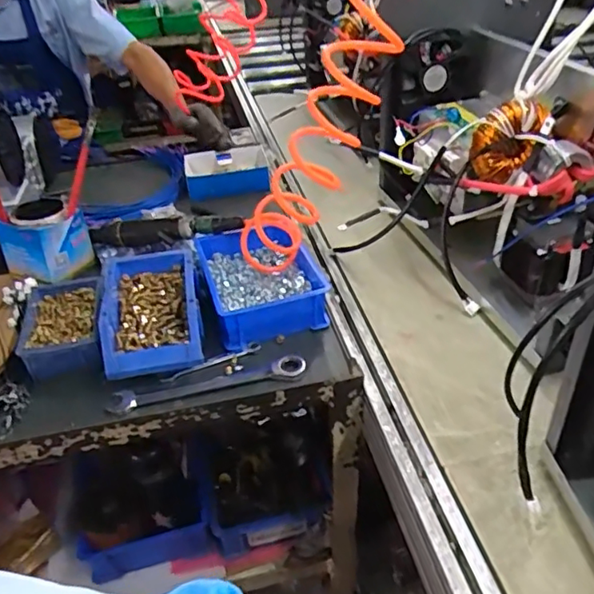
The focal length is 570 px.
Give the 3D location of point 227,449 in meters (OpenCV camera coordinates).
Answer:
(-0.132, 0.290, 1.091)

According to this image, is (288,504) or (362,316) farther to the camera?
(288,504)

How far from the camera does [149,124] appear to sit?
8.528ft

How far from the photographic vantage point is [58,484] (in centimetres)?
102.3

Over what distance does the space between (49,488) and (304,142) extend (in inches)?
33.91

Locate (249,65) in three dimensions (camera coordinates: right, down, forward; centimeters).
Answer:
(-15.1, -74.4, 181.9)

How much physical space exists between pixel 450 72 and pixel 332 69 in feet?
1.253

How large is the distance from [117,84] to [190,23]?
26.09 inches

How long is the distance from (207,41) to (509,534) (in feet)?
7.222

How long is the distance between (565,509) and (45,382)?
58.9 centimetres

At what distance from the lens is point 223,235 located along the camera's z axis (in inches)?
33.62

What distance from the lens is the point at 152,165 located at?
1.245 m

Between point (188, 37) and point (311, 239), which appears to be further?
point (188, 37)

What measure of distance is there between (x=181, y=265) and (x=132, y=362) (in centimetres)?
16.5

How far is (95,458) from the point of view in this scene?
103.5 cm

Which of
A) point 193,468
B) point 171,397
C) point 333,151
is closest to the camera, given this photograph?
point 171,397

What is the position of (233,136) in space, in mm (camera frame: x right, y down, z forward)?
(-149, -380, 1344)

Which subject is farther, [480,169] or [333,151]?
[333,151]

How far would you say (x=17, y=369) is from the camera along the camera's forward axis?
0.702 metres

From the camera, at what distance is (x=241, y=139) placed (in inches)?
53.93

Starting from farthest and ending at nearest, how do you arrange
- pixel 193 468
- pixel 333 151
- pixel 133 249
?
pixel 333 151, pixel 193 468, pixel 133 249

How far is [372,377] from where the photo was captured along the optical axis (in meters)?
0.712

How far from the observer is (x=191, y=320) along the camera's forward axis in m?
0.696
